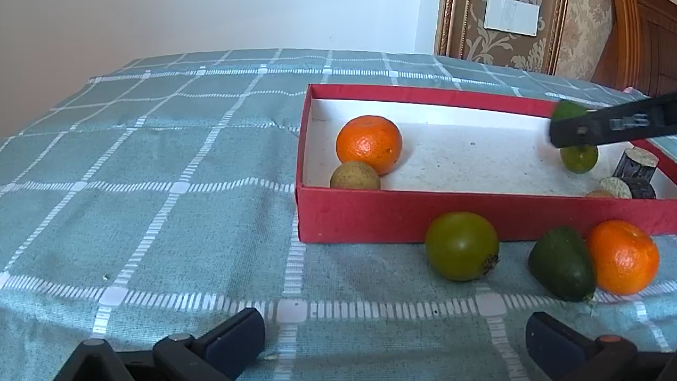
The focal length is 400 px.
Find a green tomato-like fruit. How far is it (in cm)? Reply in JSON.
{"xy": [461, 246], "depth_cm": 17.7}
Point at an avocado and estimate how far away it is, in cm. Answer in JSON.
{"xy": [562, 262], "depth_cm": 17.9}
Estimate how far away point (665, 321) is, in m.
0.18
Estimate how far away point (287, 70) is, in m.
0.51
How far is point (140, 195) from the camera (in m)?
0.22
